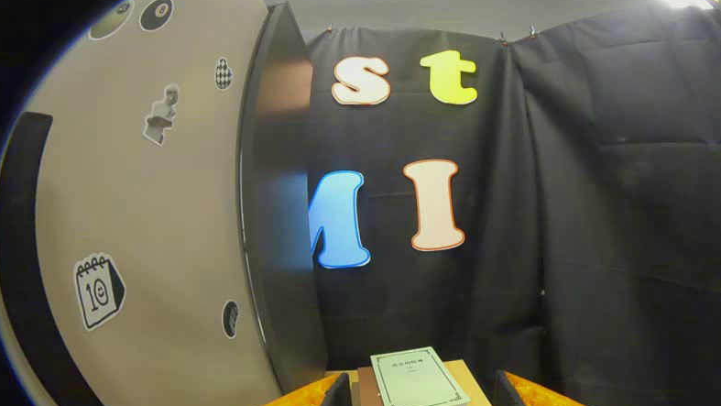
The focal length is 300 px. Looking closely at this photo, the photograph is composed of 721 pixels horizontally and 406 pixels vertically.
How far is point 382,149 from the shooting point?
0.209 m

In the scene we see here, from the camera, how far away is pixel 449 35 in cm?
22.0

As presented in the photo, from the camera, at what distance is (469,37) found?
0.218 meters

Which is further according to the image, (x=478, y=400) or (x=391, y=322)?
(x=391, y=322)

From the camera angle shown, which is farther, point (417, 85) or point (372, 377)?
point (417, 85)

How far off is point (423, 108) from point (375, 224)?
10.7 cm

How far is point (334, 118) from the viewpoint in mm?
213

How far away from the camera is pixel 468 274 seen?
0.648 ft

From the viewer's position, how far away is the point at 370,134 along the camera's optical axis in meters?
0.211

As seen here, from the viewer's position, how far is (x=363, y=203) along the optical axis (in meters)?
0.205

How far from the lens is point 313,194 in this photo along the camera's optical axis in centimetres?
20.5

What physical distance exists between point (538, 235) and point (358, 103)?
0.176 metres

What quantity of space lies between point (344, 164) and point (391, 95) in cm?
7.2

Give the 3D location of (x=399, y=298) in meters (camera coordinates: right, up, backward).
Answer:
(0.027, -0.077, -0.198)

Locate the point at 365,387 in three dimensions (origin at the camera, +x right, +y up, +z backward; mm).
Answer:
(-2, -116, -135)

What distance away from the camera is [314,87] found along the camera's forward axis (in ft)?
0.709

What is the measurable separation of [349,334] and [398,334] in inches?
1.48

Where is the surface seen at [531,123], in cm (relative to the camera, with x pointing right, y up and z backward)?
(13.1, 8.0, -20.0)

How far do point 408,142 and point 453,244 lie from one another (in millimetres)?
91

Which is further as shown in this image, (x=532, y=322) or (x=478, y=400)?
(x=532, y=322)

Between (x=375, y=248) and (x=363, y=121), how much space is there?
4.19 inches
